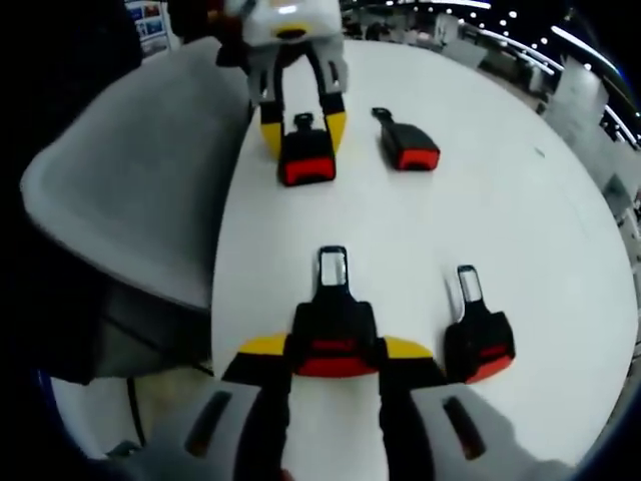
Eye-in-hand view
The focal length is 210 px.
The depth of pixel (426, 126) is 10.2 in.
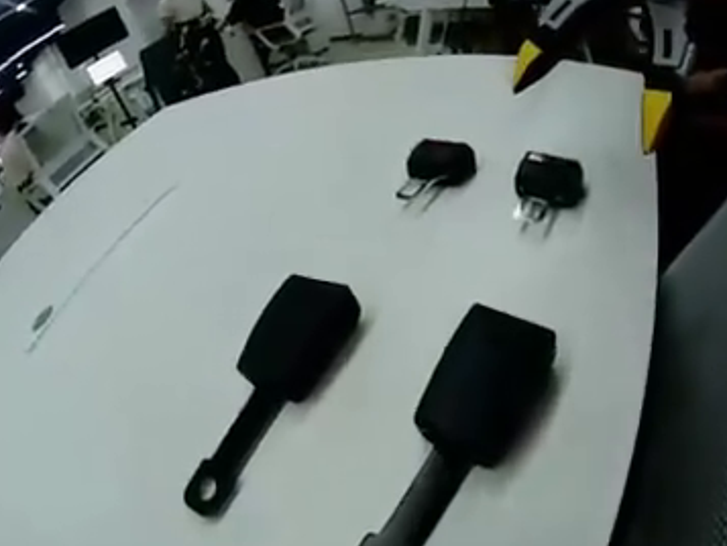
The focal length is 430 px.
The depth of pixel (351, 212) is 14.4 in.
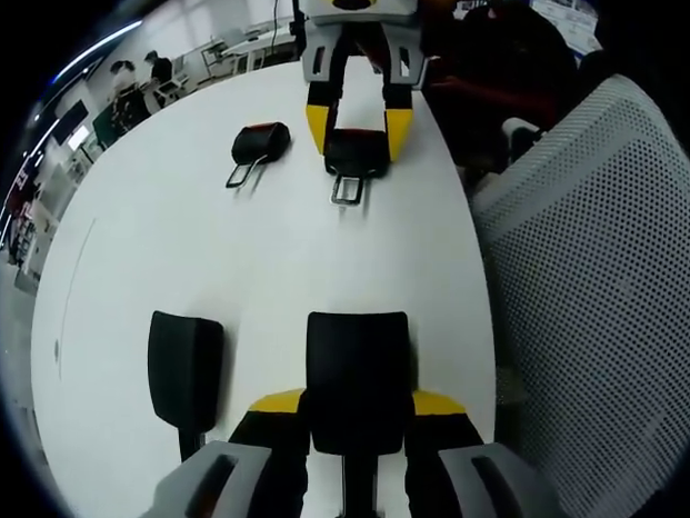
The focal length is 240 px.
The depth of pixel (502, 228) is 6.0 in.
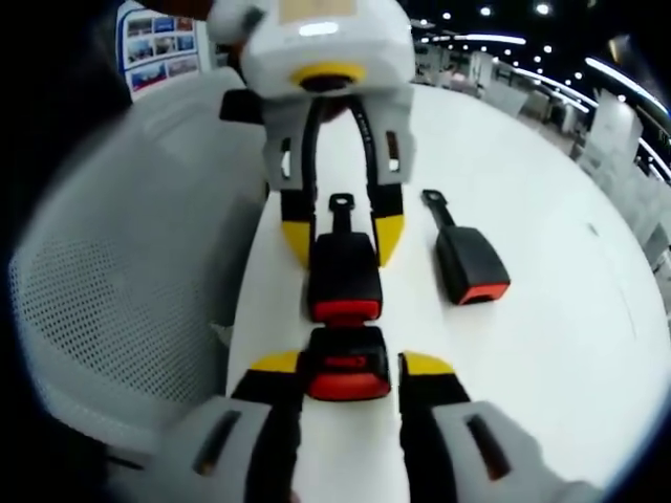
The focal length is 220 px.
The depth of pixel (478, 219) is 9.1 in.
